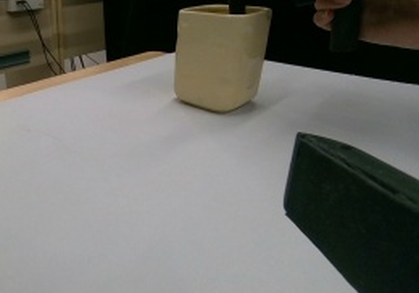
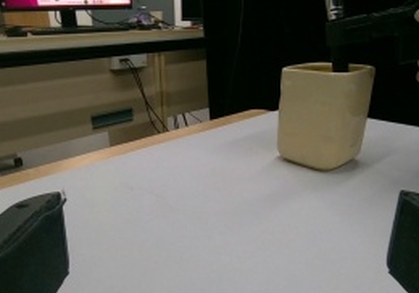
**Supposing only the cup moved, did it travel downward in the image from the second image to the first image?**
No.

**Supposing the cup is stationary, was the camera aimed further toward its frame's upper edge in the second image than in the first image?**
Yes.

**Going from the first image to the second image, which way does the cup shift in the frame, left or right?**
Right.

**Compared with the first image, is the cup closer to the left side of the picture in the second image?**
No.

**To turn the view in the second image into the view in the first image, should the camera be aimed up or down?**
Down.

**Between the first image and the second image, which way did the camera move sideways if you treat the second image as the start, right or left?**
Right.

